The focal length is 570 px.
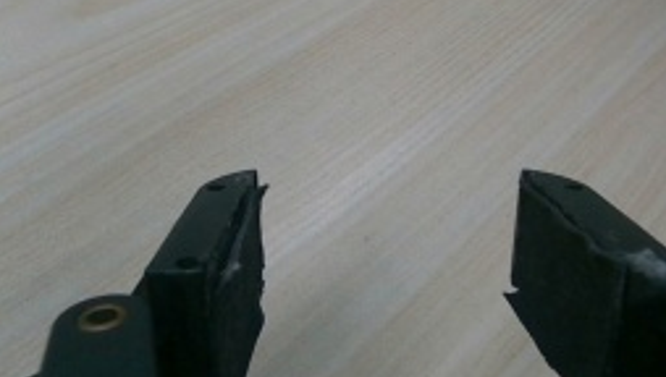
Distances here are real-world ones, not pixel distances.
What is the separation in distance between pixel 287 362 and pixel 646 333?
0.273ft

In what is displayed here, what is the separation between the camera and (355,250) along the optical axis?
0.150 m

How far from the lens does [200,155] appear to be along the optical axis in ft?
0.515

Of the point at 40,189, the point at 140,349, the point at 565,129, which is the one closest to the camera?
the point at 140,349

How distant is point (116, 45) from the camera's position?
171 mm

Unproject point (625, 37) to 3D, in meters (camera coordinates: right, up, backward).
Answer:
(0.107, 0.055, -0.205)

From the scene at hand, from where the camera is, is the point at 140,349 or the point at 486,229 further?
the point at 486,229

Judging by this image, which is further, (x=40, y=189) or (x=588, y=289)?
(x=40, y=189)

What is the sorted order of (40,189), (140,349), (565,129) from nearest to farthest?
(140,349), (40,189), (565,129)

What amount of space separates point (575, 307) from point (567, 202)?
0.016 metres

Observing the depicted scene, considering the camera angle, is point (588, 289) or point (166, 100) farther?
point (166, 100)

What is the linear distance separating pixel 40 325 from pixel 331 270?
0.069 m

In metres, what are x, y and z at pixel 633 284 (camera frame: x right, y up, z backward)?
(0.037, -0.012, -0.070)

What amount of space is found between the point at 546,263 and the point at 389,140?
86mm

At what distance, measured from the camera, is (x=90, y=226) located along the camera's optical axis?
0.143 meters

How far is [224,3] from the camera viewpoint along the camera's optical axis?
186 millimetres

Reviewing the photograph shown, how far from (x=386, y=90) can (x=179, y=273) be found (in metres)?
0.120

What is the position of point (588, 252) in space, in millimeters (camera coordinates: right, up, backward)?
(35, -9, -76)

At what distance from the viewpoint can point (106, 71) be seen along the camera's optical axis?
0.166 metres

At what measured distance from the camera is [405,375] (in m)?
0.136

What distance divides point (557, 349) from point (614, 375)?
0.013 m

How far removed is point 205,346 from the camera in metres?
0.073

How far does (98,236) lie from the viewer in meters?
0.142
